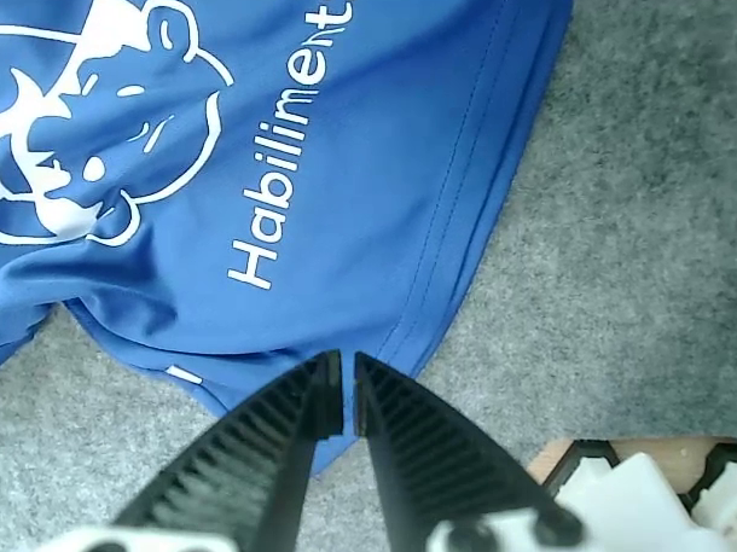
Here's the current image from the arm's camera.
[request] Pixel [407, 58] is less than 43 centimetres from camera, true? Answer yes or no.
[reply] Yes
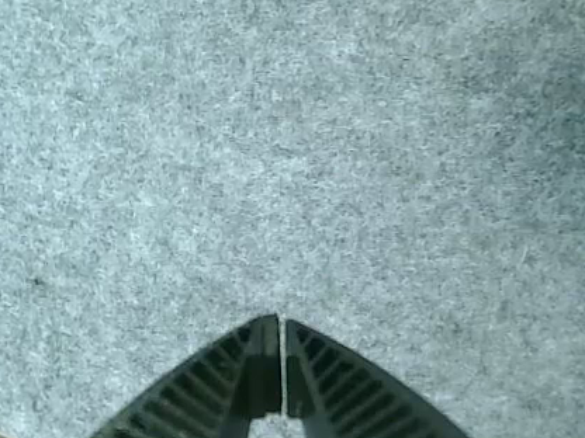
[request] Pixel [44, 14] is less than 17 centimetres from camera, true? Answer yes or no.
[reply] No
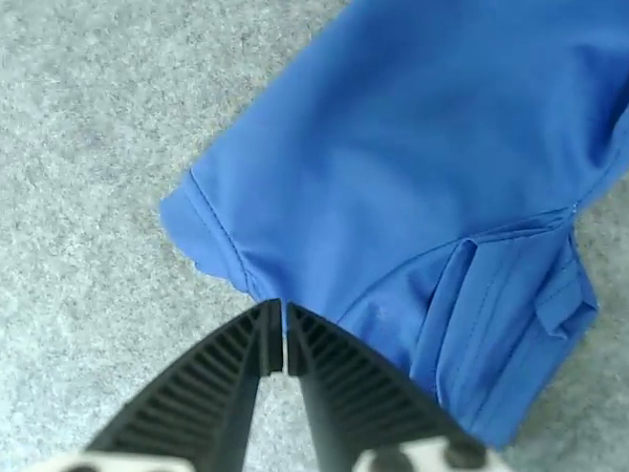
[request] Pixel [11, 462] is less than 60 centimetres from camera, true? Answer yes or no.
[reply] Yes
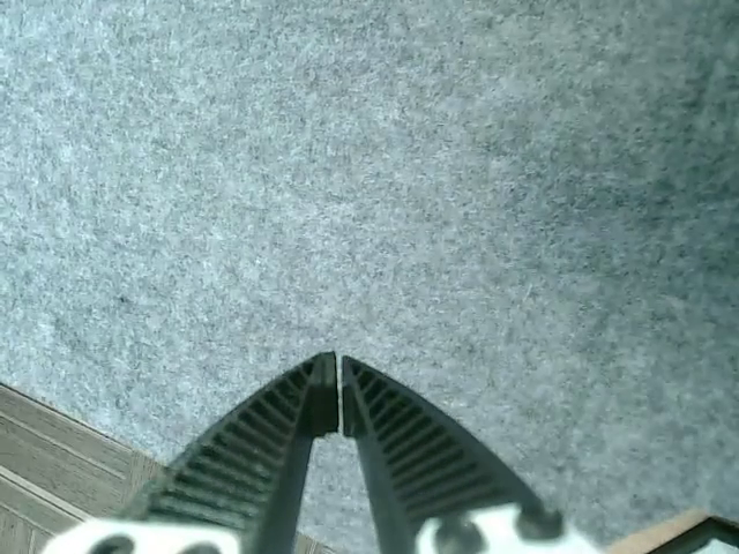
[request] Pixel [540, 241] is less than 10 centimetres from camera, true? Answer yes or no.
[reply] No
